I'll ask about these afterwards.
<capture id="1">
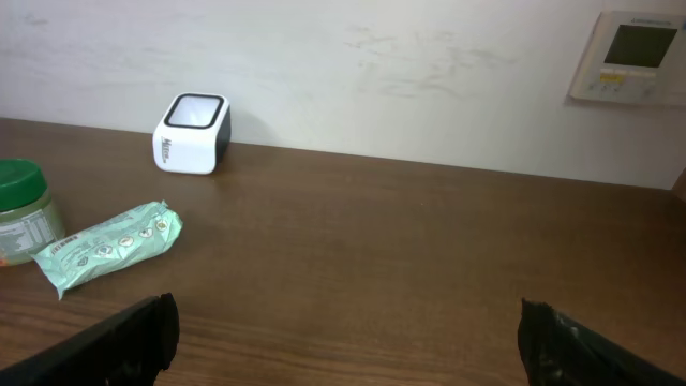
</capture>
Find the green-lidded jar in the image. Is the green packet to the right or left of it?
right
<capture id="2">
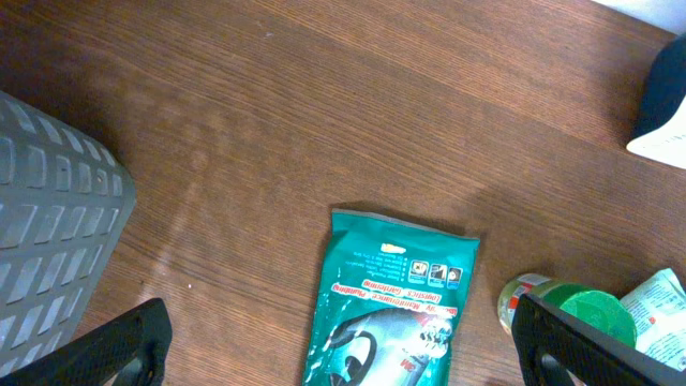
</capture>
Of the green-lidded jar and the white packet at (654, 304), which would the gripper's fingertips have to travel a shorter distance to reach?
green-lidded jar
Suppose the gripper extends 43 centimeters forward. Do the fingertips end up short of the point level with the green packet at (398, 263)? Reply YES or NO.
NO.
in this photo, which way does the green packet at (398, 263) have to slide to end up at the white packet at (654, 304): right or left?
right
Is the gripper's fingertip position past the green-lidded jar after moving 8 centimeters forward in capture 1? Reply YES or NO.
NO.
